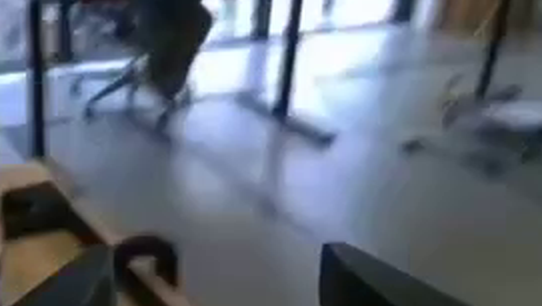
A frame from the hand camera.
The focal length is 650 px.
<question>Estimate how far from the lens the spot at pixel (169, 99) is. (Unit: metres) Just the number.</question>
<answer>3.199</answer>
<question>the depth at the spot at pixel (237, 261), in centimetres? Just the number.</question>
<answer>229.9</answer>
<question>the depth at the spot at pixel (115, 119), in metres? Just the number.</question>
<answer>3.324</answer>
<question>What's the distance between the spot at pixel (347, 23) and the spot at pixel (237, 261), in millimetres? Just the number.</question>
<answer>3257</answer>
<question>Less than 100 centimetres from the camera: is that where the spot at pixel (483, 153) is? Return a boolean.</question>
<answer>False</answer>
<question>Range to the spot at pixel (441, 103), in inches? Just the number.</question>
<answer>163.9</answer>
